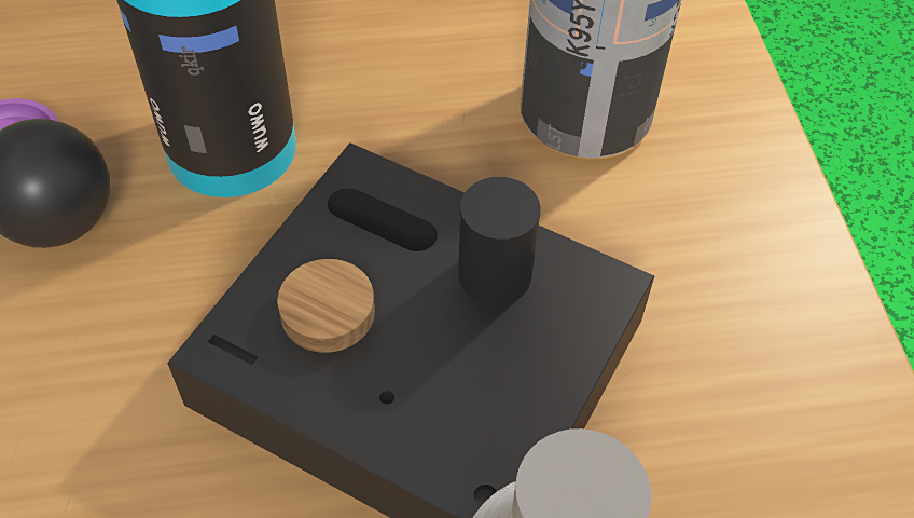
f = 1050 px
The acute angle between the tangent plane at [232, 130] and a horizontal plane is 90°.
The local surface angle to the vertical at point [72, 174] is 39°.
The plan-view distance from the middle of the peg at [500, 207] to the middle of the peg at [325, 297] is 0.07 m.
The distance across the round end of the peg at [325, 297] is 0.04 m.
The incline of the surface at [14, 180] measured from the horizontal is 36°.
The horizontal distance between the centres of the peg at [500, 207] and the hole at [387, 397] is 0.07 m.
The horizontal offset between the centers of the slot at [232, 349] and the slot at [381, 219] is 0.08 m.
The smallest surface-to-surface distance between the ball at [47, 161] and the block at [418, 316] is 0.08 m.
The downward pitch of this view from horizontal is 54°.
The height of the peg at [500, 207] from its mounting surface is 0.04 m.
